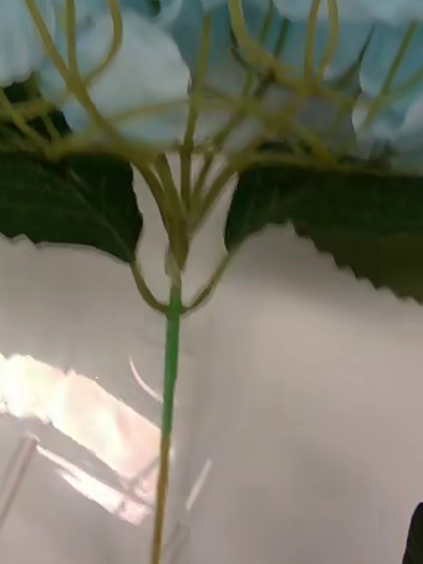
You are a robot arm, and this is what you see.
- Check: pixel (261,494) nearer than 10 cm to camera? Answer yes or no.
- no
- Check: pixel (357,377) nearer than 40 cm to camera? Answer yes or no.
- yes
- Check: pixel (363,373) nearer than 30 cm to camera? Answer yes or no.
- yes
- Check: pixel (310,473) nearer than 30 cm to camera? Answer yes or no.
- yes
- Check: pixel (47,311) nearer than 8 cm to camera? Answer yes or no.
- no
- Check: pixel (24,563) nearer than 32 cm to camera? Answer yes or no.
- yes
- Would you say pixel (180,471) lies more than 10 cm from where the camera is? Answer yes or no.
- yes
